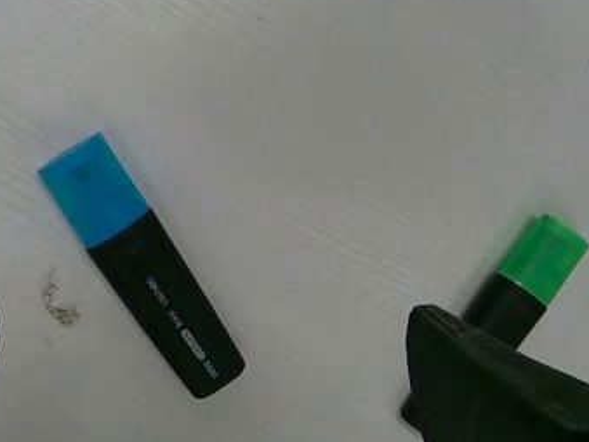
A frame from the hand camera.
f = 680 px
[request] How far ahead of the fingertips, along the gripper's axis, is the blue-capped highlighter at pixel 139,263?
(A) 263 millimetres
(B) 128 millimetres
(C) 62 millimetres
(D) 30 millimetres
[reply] C
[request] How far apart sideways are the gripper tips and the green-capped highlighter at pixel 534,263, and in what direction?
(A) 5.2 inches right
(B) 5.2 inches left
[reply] A
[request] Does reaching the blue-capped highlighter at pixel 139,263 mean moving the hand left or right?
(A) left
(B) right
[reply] A
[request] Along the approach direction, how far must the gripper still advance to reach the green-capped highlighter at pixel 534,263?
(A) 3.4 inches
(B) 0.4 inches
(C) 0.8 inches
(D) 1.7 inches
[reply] A
